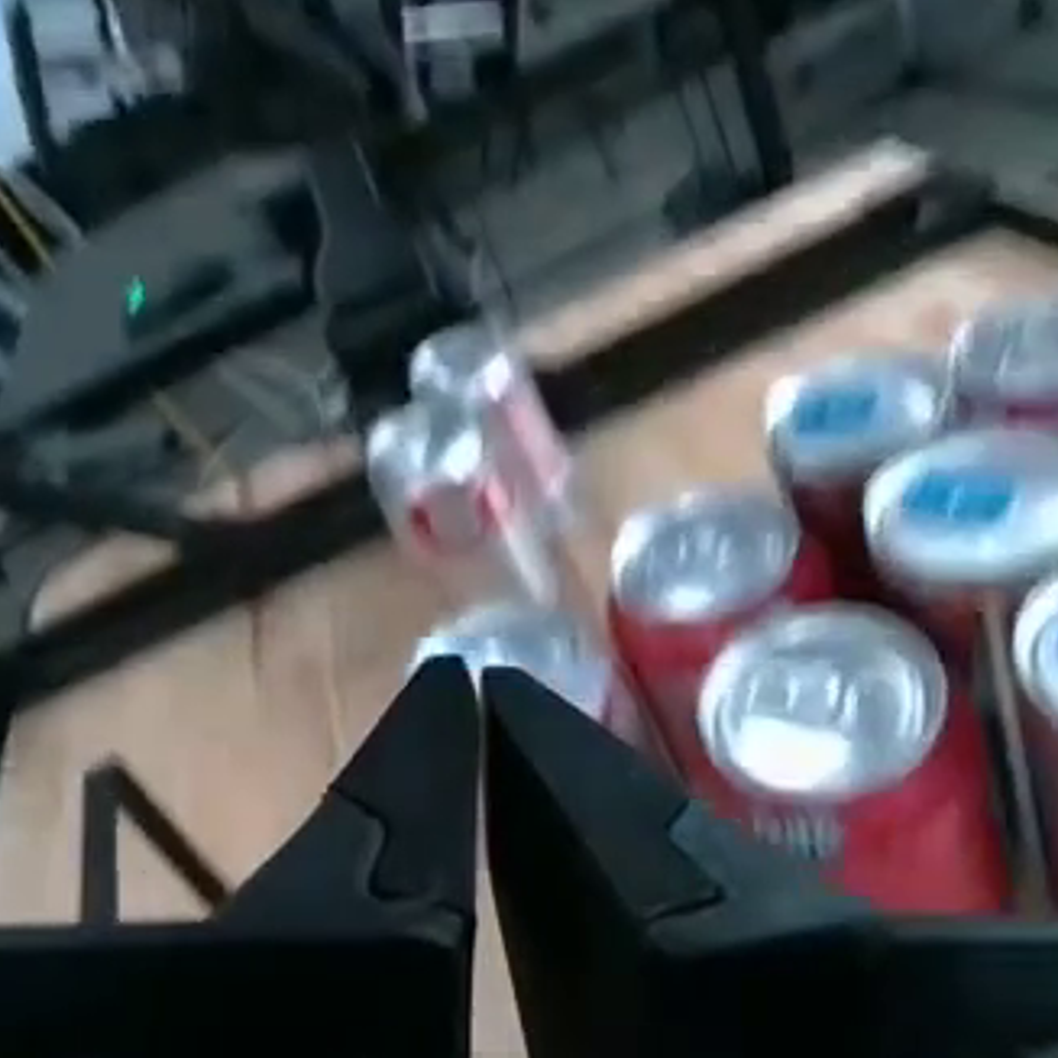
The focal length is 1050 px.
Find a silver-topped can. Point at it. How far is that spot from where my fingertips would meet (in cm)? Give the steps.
Where the fingertips would meet: at (501, 701), depth: about 10.9 cm
Silver-topped can: at (477, 538), depth: about 52.3 cm
Ahead = object depth - fingertip depth = 52.3 - 10.9 = 41.4 cm
Right of the fingertips: about 2.8 cm
Down from the fingertips: about -1.0 cm
Total distance = sqrt(ahead^2 + right^2 + down^2) = sqrt(41.4^2 + 2.8^2 + (-1.0)^2) = 41.5 cm
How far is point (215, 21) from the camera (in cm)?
33.4
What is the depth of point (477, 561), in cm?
53.0
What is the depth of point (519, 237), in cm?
339.7
